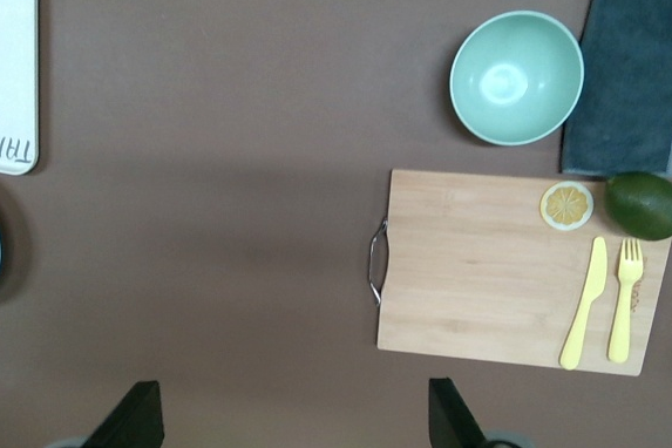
- Compared with the green bowl seen at (517, 69), is the slice seen at (567, 204) the object that calls for a wider grip from the robot hand?
- No
- If only a small saucer is free to put one down on, which would fit on it less easily, the green bowl seen at (517, 69) or the slice seen at (567, 204)?
- The green bowl
- From which side should air be blown at the cutting board seen at (483, 283) to move it toward the photo's middle, right or left?
- Right
- Which vertical edge of the frame is the closest one to the green bowl seen at (517, 69), right or left?
- Right
